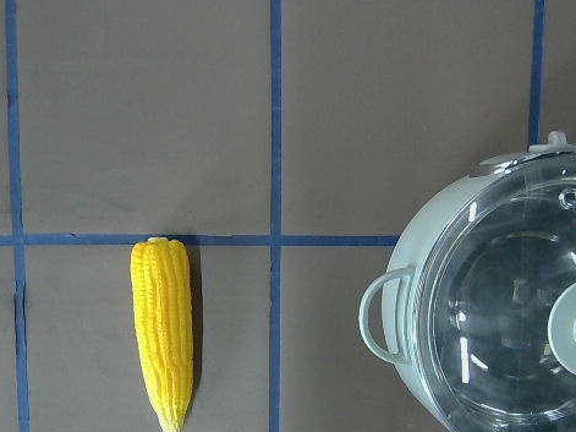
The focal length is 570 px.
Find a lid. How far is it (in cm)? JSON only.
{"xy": [572, 321], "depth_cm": 36.9}
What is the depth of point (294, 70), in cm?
52.0
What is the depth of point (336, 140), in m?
0.526
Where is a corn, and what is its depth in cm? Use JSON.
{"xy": [160, 261], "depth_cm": 48.8}
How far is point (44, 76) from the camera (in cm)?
51.6
